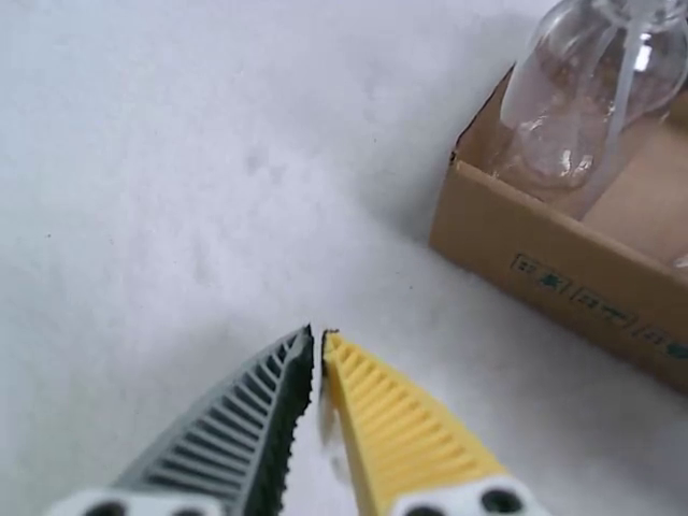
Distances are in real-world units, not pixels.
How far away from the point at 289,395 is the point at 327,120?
0.507 ft

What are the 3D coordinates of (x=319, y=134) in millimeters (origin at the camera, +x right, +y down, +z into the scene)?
(-12, -60, 228)

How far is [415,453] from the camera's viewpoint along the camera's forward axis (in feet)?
0.31

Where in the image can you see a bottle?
[559,108]

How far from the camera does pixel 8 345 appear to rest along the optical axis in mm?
188

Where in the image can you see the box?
(559,270)

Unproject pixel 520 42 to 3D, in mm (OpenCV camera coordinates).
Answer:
(90, -112, 249)

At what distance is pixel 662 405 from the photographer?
0.17 meters

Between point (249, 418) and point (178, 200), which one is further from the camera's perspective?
point (178, 200)

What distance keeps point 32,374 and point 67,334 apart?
0.02 m

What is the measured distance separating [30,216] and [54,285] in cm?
3.9

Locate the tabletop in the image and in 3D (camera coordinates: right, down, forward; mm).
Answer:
[162, 161], at (-84, -46, 226)

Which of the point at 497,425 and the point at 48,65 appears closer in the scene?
the point at 497,425

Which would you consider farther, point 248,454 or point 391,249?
point 391,249

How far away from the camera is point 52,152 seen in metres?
0.23

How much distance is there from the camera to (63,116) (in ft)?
0.80

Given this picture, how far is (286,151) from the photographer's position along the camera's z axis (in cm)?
22.5

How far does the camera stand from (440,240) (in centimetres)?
18.8

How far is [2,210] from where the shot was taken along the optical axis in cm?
21.8

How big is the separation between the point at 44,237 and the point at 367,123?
0.15m
